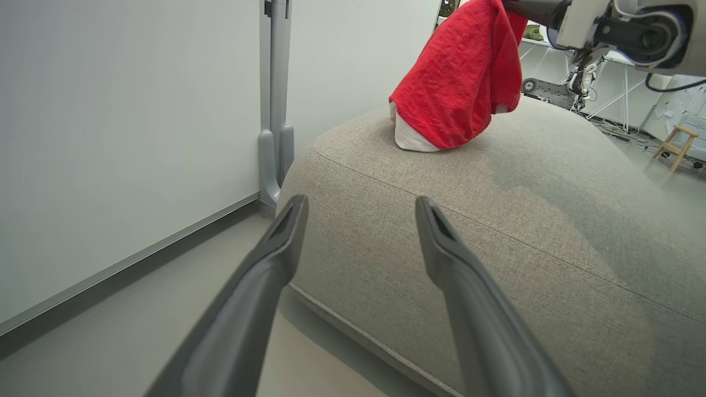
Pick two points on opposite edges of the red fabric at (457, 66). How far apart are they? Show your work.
True size ~ 13.3 cm
Opposite edges: (427, 43), (514, 108)
Size in pixels = sqrt((514 - 427)**2 + (108 - 43)**2) = 109 px
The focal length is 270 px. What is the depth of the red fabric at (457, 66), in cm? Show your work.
Depth = focal length * true size / size in pixels = 270 * 13.3 / 109 = 32.9 cm
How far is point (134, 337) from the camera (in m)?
0.404
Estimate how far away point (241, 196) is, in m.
0.619
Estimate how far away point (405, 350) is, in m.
0.332
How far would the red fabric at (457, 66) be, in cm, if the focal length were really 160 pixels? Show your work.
Depth = focal length * true size / size in pixels = 160 * 13.3 / 109 = 19.5 cm
